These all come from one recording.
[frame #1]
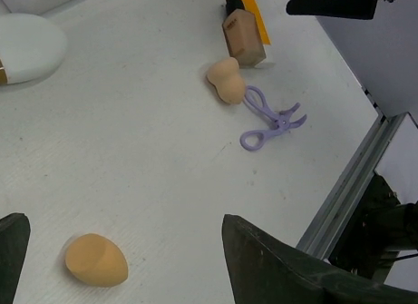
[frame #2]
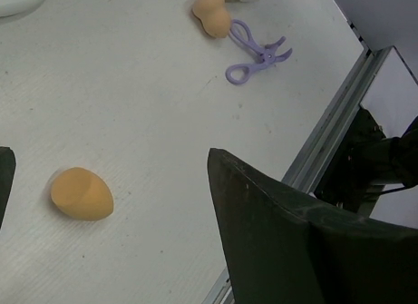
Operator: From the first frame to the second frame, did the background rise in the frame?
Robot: Yes.
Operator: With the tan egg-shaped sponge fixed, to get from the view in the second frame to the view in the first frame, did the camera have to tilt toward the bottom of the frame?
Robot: No.
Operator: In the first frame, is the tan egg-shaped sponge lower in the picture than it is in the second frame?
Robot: Yes.
